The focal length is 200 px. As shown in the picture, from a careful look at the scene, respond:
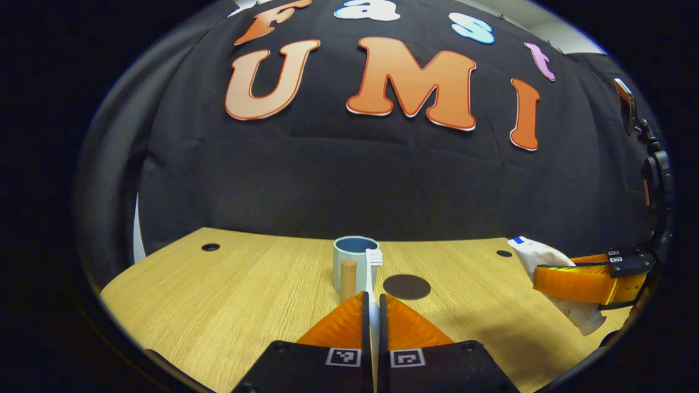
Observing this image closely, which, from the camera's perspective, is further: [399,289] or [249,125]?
[249,125]

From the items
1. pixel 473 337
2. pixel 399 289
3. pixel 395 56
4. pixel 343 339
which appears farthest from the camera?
pixel 395 56

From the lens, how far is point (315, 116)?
1.618 ft

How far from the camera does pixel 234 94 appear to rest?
467 mm

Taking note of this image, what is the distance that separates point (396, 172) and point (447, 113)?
252 millimetres

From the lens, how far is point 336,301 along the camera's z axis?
30.1cm

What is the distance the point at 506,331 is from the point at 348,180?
0.534 metres

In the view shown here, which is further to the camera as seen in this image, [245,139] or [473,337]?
[245,139]

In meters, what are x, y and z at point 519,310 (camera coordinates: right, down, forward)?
(0.301, 0.232, 0.202)

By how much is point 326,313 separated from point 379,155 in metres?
0.438

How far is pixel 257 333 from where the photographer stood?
199 mm

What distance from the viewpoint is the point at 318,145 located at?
516mm

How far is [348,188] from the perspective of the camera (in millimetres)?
551

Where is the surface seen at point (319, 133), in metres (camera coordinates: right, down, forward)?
(-0.083, -0.189, 0.507)

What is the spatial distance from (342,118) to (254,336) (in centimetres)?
55.7

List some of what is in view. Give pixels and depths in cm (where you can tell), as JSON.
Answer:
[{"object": "white toothbrush", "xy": [372, 261], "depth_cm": 16.3}, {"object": "dark round coaster", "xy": [407, 286], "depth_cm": 33.8}, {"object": "tube", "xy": [542, 255]}, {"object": "wooden desktop", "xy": [232, 296], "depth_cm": 27.2}]

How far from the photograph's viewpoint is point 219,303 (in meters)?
0.242

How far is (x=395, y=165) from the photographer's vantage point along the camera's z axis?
530mm
